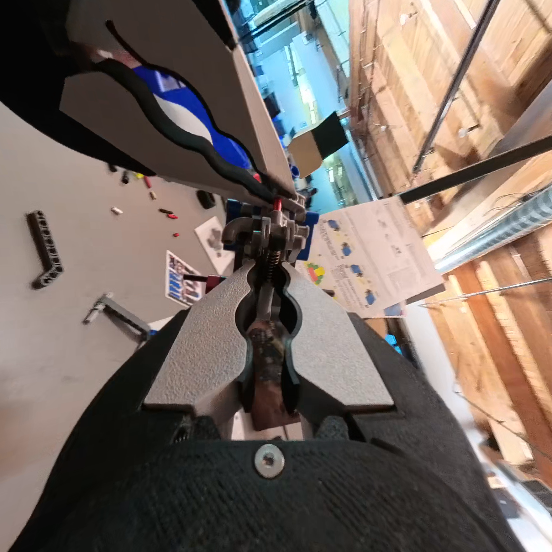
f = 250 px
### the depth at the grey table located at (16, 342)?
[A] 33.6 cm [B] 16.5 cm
B

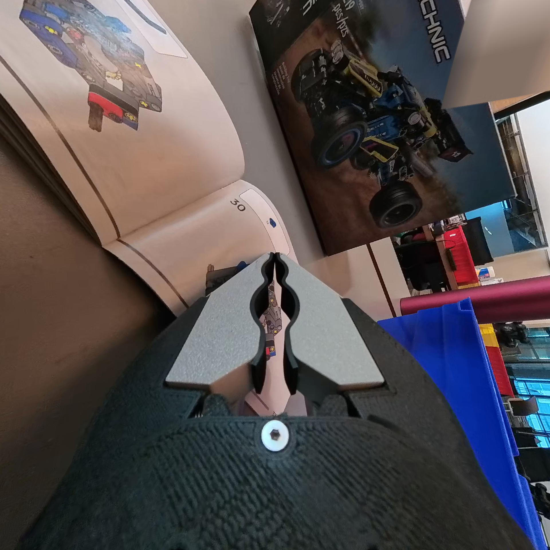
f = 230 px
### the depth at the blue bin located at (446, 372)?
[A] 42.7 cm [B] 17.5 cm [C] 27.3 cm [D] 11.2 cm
B

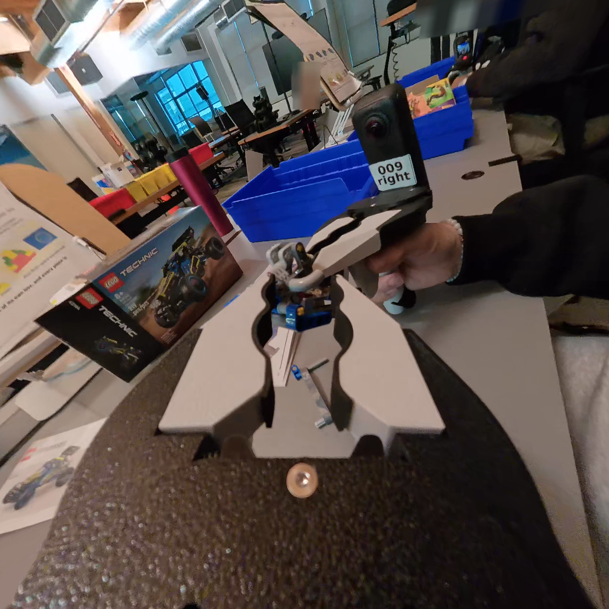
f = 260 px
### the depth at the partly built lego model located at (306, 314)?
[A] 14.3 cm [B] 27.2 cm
A

